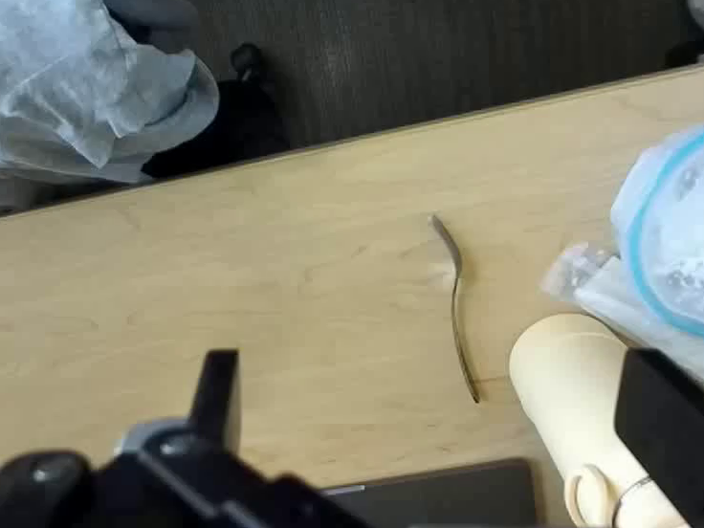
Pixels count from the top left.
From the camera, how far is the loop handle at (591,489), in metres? 0.426 m
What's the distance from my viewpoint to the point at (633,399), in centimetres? 15.8 cm
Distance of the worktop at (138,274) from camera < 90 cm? yes
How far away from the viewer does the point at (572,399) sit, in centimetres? 49.4 cm
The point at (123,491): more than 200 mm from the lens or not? no
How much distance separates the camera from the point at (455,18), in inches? 53.3 in
